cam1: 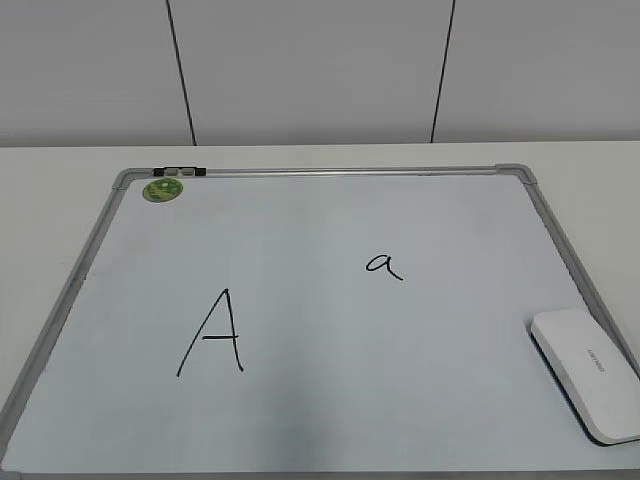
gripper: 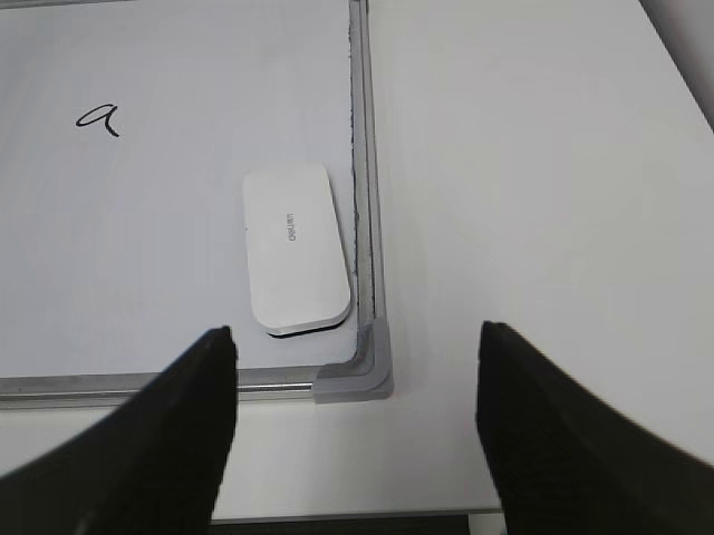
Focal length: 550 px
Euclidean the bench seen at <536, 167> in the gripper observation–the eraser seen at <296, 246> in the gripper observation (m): 0.194
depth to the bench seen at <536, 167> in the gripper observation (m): 0.419
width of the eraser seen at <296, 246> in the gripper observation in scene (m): 0.064
